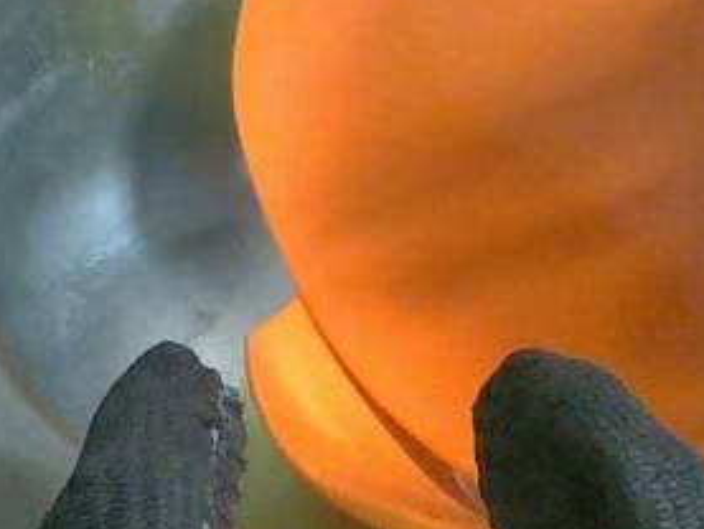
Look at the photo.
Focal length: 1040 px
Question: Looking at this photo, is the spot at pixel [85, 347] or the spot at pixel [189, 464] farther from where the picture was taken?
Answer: spot at pixel [85, 347]

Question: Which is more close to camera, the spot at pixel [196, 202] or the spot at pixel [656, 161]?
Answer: spot at pixel [656, 161]

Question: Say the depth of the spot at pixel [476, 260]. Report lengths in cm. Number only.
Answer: 32.7

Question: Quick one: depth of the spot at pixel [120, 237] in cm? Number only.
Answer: 43.7

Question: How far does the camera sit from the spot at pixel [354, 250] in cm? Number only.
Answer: 35.6

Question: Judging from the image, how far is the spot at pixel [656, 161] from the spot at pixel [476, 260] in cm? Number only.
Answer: 6.6

